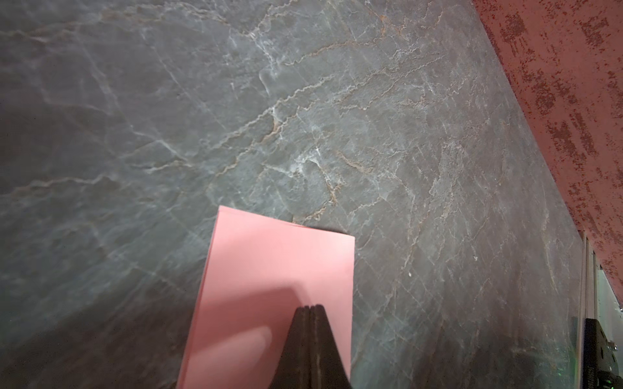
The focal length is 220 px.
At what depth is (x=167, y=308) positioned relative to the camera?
0.077 m

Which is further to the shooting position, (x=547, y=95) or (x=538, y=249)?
(x=547, y=95)

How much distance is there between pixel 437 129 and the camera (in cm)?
21.7

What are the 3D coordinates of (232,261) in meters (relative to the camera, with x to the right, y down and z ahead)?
(-0.032, 0.027, 0.091)

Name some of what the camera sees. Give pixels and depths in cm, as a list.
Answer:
- square paper (279,262): 10.0 cm
- grey table (303,118): 13.0 cm

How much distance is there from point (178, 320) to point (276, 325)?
0.123 ft

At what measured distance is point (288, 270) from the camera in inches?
3.99

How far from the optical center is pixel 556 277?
0.288m

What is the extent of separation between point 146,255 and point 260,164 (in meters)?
0.057

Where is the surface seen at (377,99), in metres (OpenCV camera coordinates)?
(0.055, -0.070, 0.176)

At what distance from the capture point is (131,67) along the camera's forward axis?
0.089 metres

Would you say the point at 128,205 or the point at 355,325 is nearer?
the point at 128,205

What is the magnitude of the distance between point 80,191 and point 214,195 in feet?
0.136

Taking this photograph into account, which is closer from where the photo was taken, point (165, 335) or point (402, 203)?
point (165, 335)

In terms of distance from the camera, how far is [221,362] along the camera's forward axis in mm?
81

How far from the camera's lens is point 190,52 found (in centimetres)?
10.4

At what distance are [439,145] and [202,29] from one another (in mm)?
209

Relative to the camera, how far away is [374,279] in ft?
0.421
